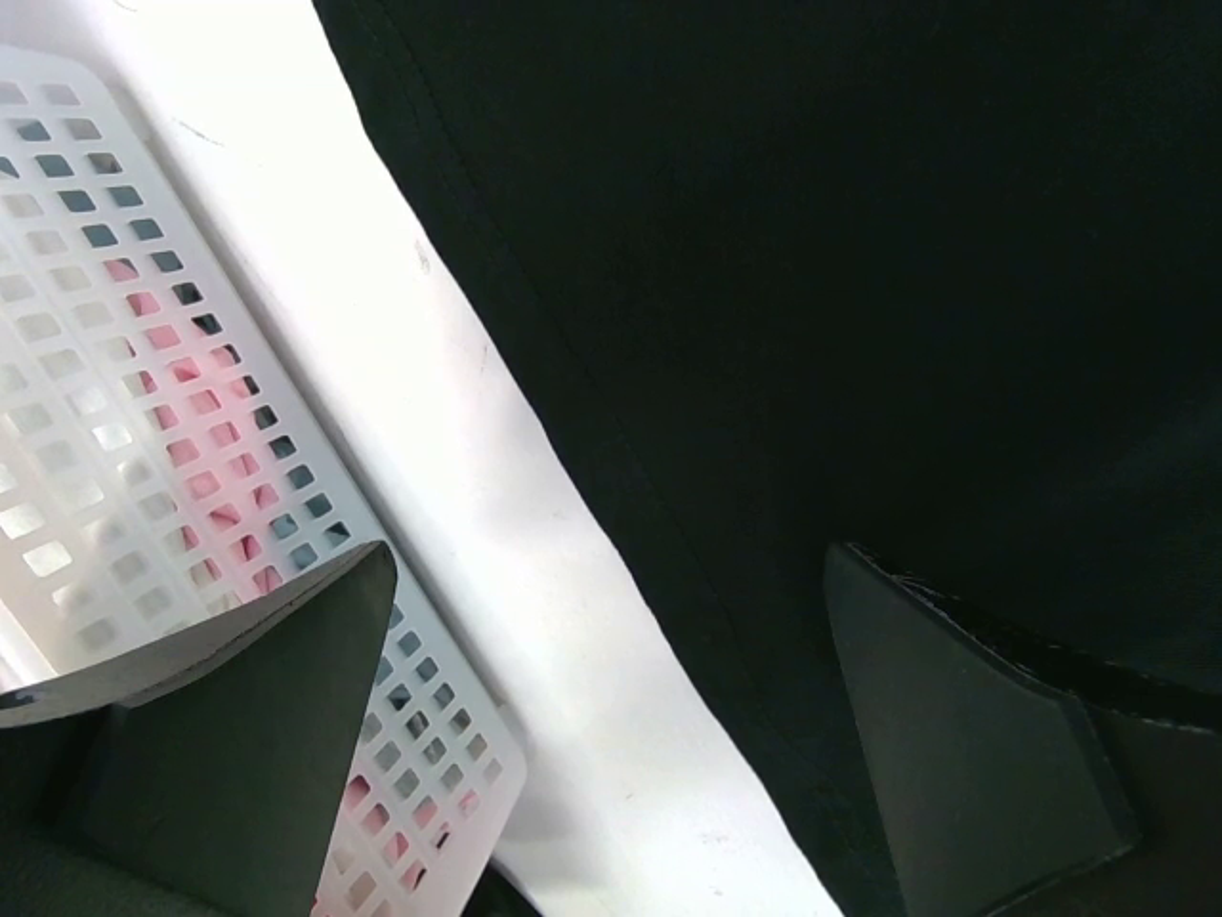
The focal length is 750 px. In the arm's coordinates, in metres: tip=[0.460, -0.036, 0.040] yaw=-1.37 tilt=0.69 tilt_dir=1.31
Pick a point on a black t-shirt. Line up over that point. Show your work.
Black t-shirt: at (860, 266)
Spot straight below the gripper: (677, 493)
Offset right in the picture ~ 0.030 m
Offset up in the picture ~ 0.057 m
Picture right, in the arm's axes = (cos(yaw), sin(yaw)) = (cos(-1.37), sin(-1.37)) = (0.199, -0.980)
Picture up, in the arm's axes = (-sin(yaw), cos(yaw)) = (0.980, 0.199)
Move = offset right * picture right + offset up * picture up = 0.030 * (0.199, -0.980) + 0.057 * (0.980, 0.199) = (0.062, -0.018) m
New position = tip + move = (0.460, -0.036) + (0.062, -0.018) = (0.522, -0.054) m
Length of the move = sqrt(0.062**2 + (-0.018)**2) = 0.065 m
Lined up already (within 0.02 m)? 0.065 >= 0.02, so no
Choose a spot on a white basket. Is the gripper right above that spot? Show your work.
White basket: at (136, 342)
Spot straight below the gripper: (677, 493)
Offset right in the picture ~ -0.146 m
Offset up in the picture ~ 0.013 m
Picture right, in the arm's axes = (cos(yaw), sin(yaw)) = (cos(-1.37), sin(-1.37)) = (0.199, -0.980)
Picture up, in the arm's axes = (-sin(yaw), cos(yaw)) = (0.980, 0.199)
Move = offset right * picture right + offset up * picture up = -0.146 * (0.199, -0.980) + 0.013 * (0.980, 0.199) = (-0.016, 0.146) m
New position = tip + move = (0.460, -0.036) + (-0.016, 0.146) = (0.444, 0.110) m
Length of the move = sqrt((-0.016)**2 + 0.146**2) = 0.147 m
Lined up (within 0.02 m)? 0.147 >= 0.02, so no
